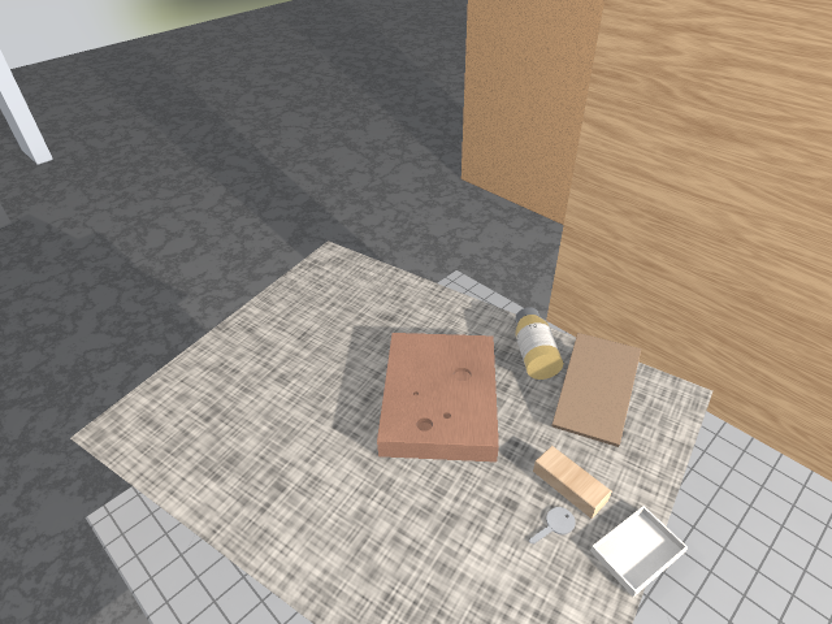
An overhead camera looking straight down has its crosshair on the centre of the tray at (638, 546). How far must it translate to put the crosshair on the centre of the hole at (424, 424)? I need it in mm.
229 mm
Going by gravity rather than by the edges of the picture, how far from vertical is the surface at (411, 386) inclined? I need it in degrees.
88 deg
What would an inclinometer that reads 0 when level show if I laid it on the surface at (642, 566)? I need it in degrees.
0 deg
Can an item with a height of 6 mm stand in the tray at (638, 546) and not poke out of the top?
yes
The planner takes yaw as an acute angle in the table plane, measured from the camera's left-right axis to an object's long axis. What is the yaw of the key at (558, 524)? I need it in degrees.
24 deg
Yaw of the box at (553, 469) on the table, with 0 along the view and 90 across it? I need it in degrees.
41 deg
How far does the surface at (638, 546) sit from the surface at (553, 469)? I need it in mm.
99 mm
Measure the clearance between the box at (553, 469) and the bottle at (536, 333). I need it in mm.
105 mm
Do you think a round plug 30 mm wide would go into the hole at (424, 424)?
no
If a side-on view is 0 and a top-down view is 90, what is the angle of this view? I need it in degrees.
42 deg
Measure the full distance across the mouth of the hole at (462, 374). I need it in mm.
20 mm
